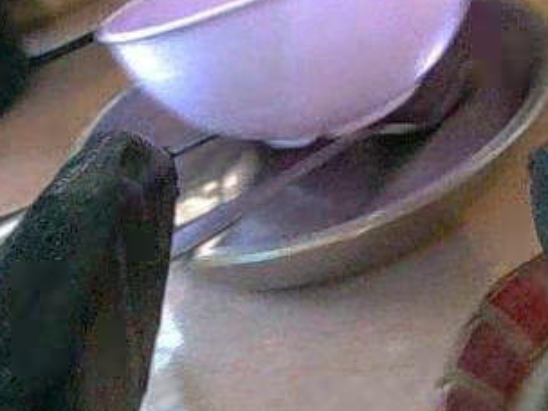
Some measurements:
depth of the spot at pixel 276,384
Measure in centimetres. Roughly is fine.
20 cm
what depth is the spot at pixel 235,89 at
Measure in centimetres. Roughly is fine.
22 cm
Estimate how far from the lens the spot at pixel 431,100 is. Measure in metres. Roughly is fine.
0.26 m
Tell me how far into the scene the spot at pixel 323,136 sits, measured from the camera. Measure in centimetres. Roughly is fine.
24 cm
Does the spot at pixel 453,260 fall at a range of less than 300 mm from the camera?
yep
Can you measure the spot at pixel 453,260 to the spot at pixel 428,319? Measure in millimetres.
22 mm
